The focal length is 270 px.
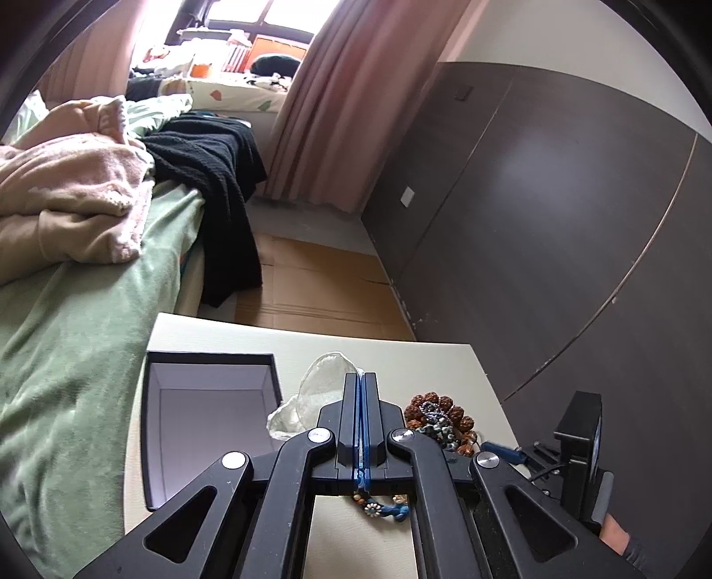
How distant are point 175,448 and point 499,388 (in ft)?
2.528

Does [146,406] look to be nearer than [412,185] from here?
Yes

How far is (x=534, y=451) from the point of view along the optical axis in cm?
23.1

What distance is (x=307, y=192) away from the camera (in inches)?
56.91

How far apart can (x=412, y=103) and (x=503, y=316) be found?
1213mm

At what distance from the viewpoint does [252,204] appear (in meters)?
1.344

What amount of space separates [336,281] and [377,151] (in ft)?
2.572

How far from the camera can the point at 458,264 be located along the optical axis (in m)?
0.905

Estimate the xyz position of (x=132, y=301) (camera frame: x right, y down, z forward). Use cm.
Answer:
(-25.6, -0.9, 23.3)

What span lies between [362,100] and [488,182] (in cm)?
83.1

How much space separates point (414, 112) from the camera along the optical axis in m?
1.187

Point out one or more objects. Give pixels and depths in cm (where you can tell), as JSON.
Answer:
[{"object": "white sheer pouch", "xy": [312, 392]}, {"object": "floor", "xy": [312, 285], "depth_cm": 106.7}, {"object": "open black box", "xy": [209, 428], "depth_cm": 18.5}]

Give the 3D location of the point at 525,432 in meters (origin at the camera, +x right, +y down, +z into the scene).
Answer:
(0.445, 0.326, 0.576)

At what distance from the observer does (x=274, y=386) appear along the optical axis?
190 millimetres

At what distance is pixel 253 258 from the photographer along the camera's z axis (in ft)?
2.660

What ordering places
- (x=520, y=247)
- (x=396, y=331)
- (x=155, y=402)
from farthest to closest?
1. (x=396, y=331)
2. (x=520, y=247)
3. (x=155, y=402)

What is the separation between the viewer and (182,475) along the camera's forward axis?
0.477 ft

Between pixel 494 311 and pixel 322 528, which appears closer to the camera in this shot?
pixel 322 528
